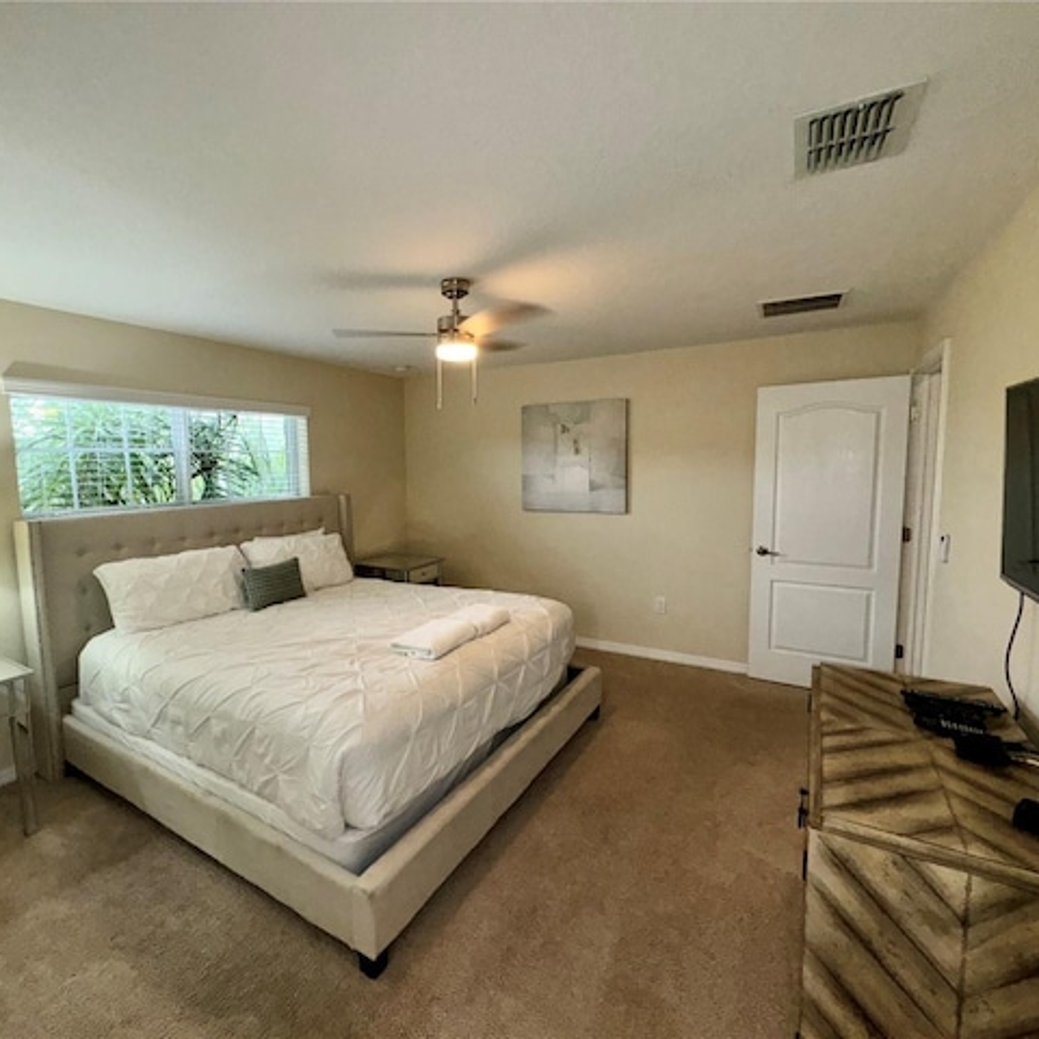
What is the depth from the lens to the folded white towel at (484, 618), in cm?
266.6
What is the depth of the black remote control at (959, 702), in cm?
161.9
